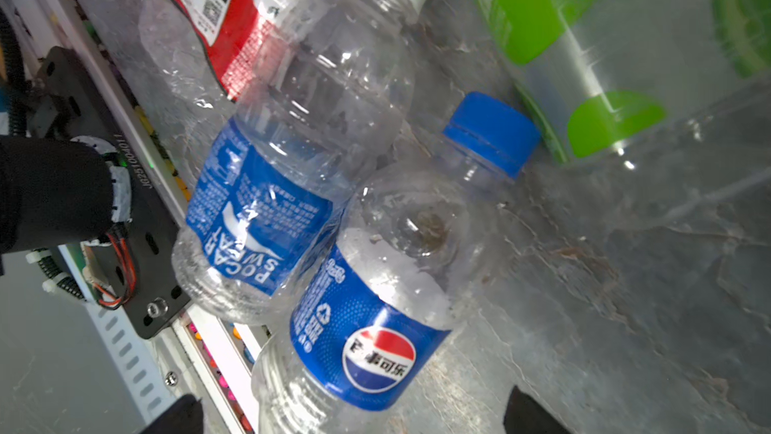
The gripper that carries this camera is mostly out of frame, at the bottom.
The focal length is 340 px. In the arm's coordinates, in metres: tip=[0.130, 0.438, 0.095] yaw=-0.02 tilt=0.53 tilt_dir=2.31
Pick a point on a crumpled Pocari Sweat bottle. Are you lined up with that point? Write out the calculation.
Crumpled Pocari Sweat bottle: pixel (263, 221)
Spot straight below the gripper: (380, 361)
Error right in the picture ≈ -0.046 m
Error up in the picture ≈ 0.045 m
Picture right, in the arm's axes = (cos(yaw), sin(yaw)) = (cos(-0.02), sin(-0.02)) = (1.000, -0.020)
Picture up, in the arm's axes = (-sin(yaw), cos(yaw)) = (0.020, 1.000)
Move = error right × picture right + error up × picture up = -0.046 × (1.000, -0.020) + 0.045 × (0.020, 1.000) = (-0.045, 0.046) m
Goal = tip + move = (0.130, 0.438) + (-0.045, 0.046) = (0.085, 0.484) m
Length of the move = √((-0.045)² + 0.046²) = 0.064 m
Lined up (within 0.02 m)? 0.064 ≥ 0.02, so no
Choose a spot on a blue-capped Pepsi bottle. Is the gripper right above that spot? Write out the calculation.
Blue-capped Pepsi bottle: pixel (367, 337)
Spot straight below the gripper: (380, 361)
Error right in the picture ≈ -0.004 m
Error up in the picture ≈ 0.008 m
Picture right, in the arm's axes = (cos(yaw), sin(yaw)) = (cos(-0.02), sin(-0.02)) = (1.000, -0.020)
Picture up, in the arm's axes = (-sin(yaw), cos(yaw)) = (0.020, 1.000)
Move = error right × picture right + error up × picture up = -0.004 × (1.000, -0.020) + 0.008 × (0.020, 1.000) = (-0.004, 0.008) m
Goal = tip + move = (0.130, 0.438) + (-0.004, 0.008) = (0.126, 0.446) m
Length of the move = √((-0.004)² + 0.008²) = 0.009 m
Lined up (within 0.02 m)? 0.009 < 0.02, so yes
